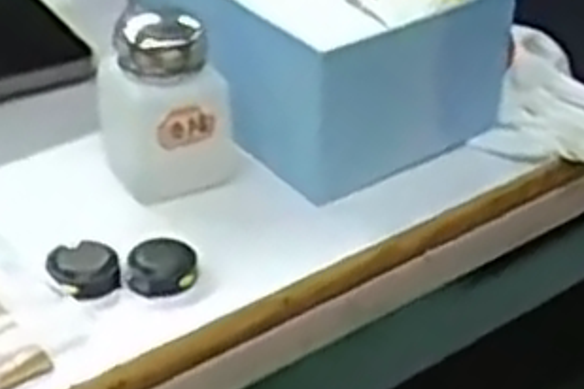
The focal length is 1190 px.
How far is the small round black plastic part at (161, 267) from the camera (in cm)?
52.0
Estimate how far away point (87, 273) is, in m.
0.507
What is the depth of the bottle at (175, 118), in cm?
55.5
